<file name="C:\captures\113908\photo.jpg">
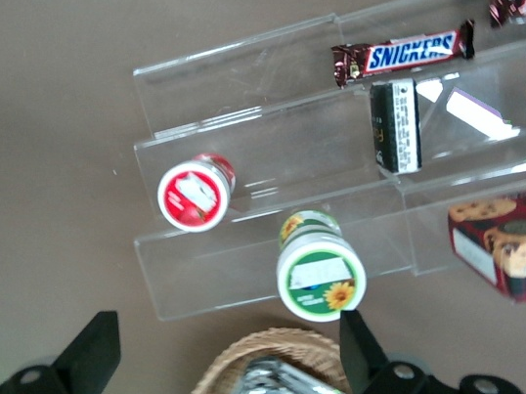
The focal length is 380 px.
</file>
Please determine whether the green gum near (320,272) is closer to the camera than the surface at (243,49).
Yes.
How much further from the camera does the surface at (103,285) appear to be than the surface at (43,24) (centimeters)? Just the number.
7.2
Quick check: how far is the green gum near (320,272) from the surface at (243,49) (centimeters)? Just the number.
29.2
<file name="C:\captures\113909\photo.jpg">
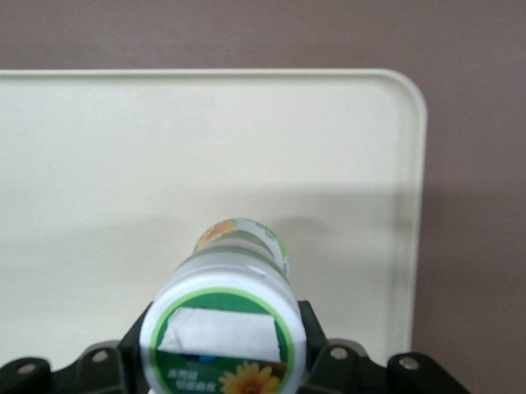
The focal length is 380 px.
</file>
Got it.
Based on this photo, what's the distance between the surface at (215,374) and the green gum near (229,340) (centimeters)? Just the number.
1.3
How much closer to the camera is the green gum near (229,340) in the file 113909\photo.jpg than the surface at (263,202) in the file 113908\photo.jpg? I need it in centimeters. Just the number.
32.6
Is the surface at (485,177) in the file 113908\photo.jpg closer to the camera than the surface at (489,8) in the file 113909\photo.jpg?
No.
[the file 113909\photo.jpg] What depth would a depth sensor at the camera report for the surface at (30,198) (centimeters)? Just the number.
27.8
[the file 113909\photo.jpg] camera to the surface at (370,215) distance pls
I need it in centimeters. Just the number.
28.1
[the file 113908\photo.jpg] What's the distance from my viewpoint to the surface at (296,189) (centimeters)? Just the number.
45.7
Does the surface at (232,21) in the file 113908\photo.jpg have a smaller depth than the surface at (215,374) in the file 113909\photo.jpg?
No.
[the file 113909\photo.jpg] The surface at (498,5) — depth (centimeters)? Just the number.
25.7
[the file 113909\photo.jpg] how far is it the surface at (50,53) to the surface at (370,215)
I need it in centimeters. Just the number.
25.9
